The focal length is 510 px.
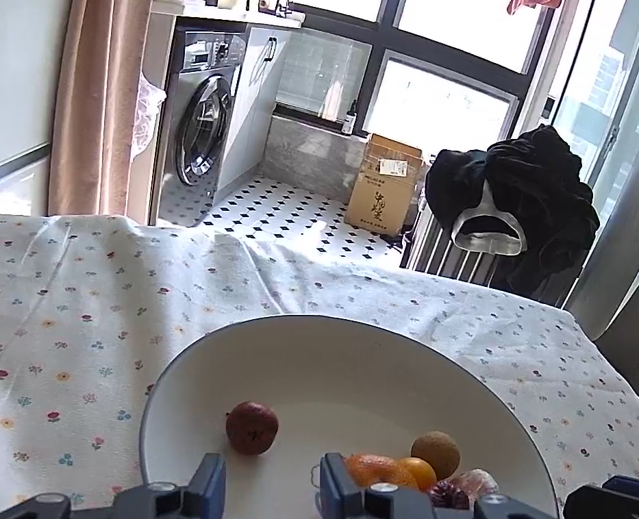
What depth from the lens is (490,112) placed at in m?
2.624

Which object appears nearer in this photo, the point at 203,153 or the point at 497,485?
the point at 497,485

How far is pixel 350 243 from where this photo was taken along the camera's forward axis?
7.677ft

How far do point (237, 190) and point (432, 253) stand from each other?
150.4 centimetres

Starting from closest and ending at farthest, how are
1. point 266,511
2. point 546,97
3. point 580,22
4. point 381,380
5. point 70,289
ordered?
point 266,511 < point 381,380 < point 70,289 < point 580,22 < point 546,97

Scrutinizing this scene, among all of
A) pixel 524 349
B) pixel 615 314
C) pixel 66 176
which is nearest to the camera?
pixel 524 349

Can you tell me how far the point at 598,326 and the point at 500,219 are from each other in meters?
0.423

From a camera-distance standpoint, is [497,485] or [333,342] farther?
[333,342]

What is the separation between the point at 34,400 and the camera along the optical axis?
231 mm

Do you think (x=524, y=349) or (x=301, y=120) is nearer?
(x=524, y=349)

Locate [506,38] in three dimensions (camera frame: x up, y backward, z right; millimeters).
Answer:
(1189, -2386, 986)

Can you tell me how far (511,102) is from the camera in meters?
2.519

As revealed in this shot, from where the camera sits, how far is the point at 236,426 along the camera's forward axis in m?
0.230

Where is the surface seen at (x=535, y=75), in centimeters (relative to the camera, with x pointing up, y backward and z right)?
(98.4, -236.4, 111.6)

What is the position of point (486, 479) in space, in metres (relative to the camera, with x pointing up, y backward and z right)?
(-0.107, -0.230, 0.086)

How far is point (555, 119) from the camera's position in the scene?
6.462 feet

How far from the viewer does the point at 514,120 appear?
253.5cm

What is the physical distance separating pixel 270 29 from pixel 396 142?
0.848m

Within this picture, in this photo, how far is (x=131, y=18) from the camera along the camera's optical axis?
102.2cm

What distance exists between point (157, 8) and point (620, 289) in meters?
1.482

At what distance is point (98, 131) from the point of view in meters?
1.053

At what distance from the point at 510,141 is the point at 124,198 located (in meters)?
1.003

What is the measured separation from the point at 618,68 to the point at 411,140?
1.282 m
